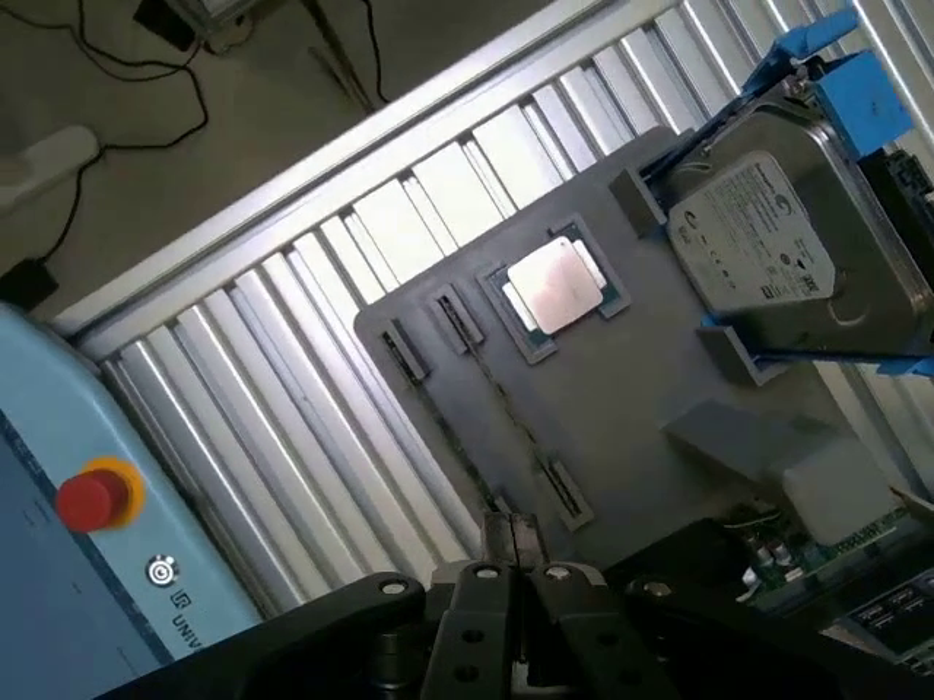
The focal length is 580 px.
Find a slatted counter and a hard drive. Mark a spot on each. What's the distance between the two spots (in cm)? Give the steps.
Slatted counter: pixel (291, 393), depth ~ 33.8 cm
Hard drive: pixel (766, 247), depth ~ 22.5 cm
Gap in the image plane ~ 23.1 cm
Depth gap = 33.8 - 22.5 = 11.3 cm
Total distance = sqrt(gap in the image plane**2 + depth gap**2) = sqrt(23.1**2 + 11.3**2) = 25.7 cm
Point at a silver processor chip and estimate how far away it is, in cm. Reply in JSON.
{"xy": [555, 285], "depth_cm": 30.4}
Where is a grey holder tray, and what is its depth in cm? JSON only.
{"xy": [626, 393], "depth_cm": 31.8}
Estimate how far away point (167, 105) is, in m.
1.221
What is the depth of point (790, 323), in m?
0.242
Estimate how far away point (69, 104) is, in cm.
123.3
